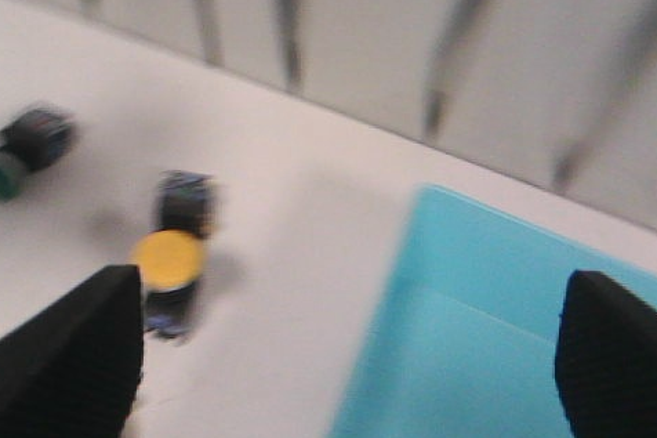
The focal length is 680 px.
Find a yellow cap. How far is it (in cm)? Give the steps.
Position in the image: (169, 257)
Edges: (157, 232), (184, 285)
Apparent span = sqrt((184 - 157)**2 + (285 - 232)**2) = 59 px
Actual span ~ 3.6 cm
Distance from the camera = focal length * actual span / apparent span = 680 * 3.6 / 59 = 41.5 cm
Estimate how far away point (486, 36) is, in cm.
49.2
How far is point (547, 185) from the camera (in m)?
0.605
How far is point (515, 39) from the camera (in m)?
0.481
